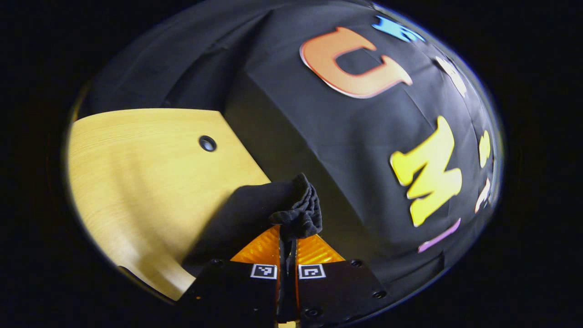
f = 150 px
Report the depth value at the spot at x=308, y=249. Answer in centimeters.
9.3 centimeters
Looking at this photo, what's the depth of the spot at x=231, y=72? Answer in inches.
14.2 inches
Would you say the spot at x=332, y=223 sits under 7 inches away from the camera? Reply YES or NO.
NO
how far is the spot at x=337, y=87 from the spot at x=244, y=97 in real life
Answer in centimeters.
26.5 centimeters
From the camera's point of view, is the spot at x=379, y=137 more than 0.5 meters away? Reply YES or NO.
NO
